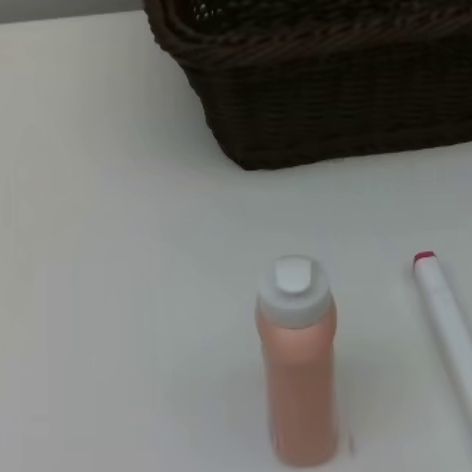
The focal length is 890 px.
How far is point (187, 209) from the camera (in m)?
0.536
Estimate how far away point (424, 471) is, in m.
0.432
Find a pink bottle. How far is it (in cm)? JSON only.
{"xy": [297, 366], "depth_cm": 36.7}
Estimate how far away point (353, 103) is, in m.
0.518
